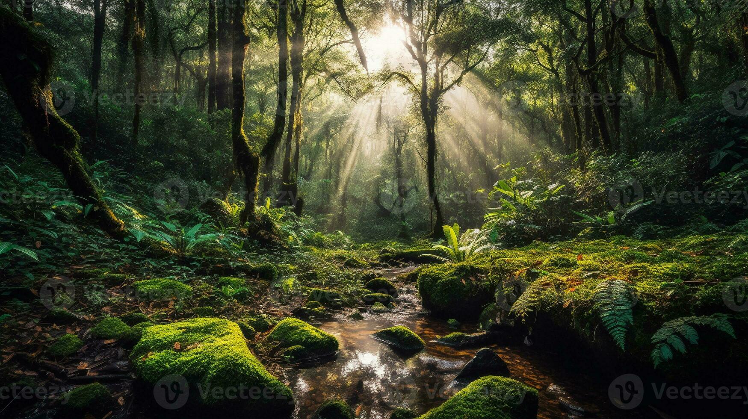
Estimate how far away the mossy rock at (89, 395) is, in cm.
229.7
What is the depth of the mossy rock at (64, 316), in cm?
314.8
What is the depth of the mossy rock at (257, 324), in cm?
405.1
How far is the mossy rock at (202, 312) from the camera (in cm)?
393.0
